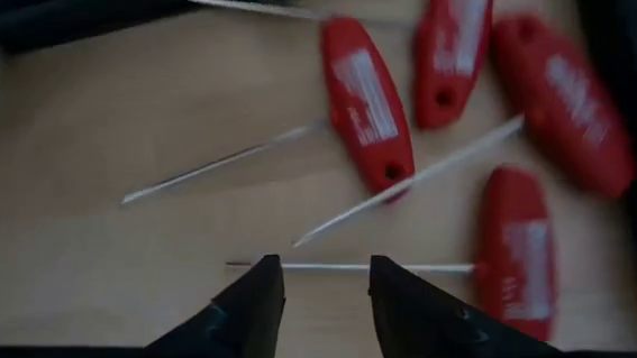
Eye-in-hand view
Input: If this image had been mistakenly mirrored left-to-right, on which side of the thin shaft at pixel (x=310, y=267) would the thin metal rod at pixel (x=507, y=129) appear, right or left?
[1] left
[2] right
Output: 1
Input: Which way should I push the thin metal rod at pixel (x=507, y=129) to get it closer to the thin shaft at pixel (x=310, y=267): right or left, from the camera's view?
[1] left
[2] right
Output: 1
